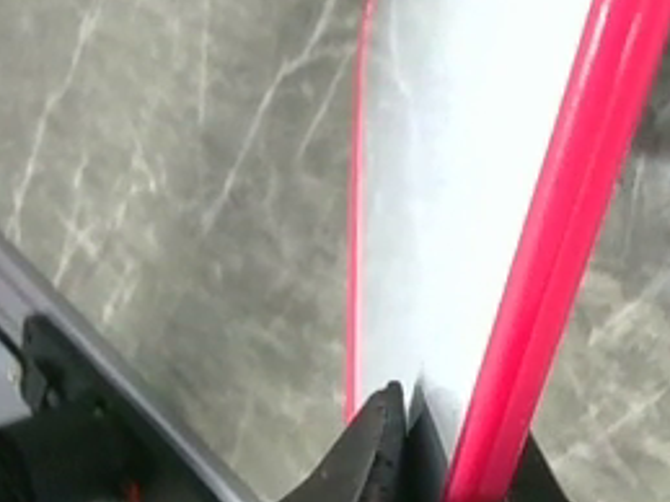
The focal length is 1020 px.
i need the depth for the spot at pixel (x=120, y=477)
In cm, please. 60.3
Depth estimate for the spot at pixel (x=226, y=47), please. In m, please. 0.476
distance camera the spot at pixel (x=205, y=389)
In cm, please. 54.7
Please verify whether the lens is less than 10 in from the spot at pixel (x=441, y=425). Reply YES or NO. YES
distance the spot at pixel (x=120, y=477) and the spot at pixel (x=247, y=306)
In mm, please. 164
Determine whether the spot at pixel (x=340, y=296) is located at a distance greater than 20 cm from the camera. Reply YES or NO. YES
